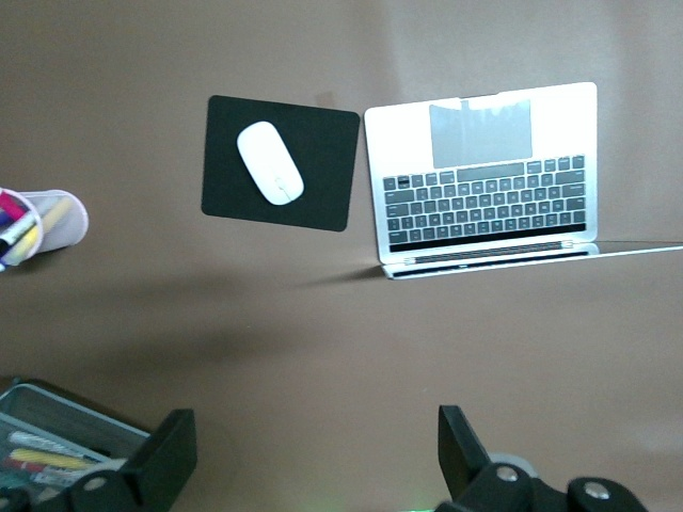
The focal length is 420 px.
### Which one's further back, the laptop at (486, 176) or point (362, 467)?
Point (362, 467).

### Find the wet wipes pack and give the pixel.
Not in view.

